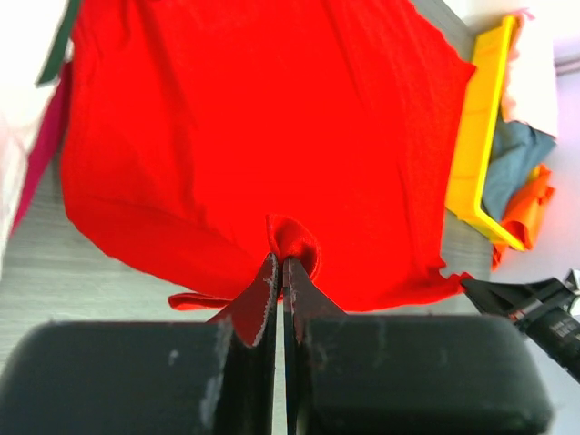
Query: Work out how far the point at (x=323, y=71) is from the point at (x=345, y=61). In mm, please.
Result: 40 mm.
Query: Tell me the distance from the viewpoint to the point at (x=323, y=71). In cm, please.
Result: 41.3 cm.
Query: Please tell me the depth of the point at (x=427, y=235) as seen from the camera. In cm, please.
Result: 56.5 cm.
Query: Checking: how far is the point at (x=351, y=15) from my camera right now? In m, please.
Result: 0.439 m.
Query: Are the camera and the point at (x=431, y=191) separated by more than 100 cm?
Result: No.
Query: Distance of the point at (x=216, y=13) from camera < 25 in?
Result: Yes.
